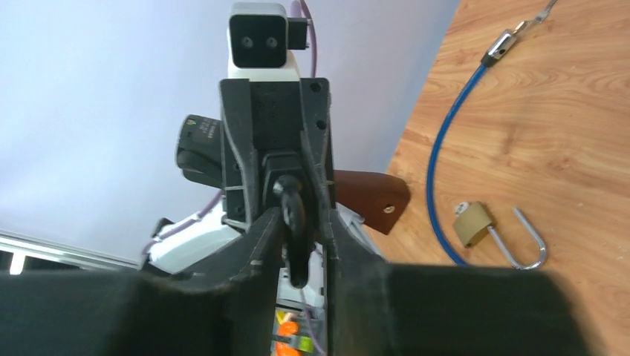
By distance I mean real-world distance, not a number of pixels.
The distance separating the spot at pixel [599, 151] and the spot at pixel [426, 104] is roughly 397 mm.
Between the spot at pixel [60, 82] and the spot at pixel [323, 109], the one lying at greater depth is the spot at pixel [60, 82].
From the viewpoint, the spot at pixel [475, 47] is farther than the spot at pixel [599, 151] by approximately 263 mm.
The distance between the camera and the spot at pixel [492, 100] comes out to 515 mm.
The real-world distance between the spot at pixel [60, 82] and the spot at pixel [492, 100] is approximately 839 mm.
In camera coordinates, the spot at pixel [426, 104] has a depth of 710 mm.
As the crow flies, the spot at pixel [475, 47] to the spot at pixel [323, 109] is 528 mm.
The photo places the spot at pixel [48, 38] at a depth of 637 mm.
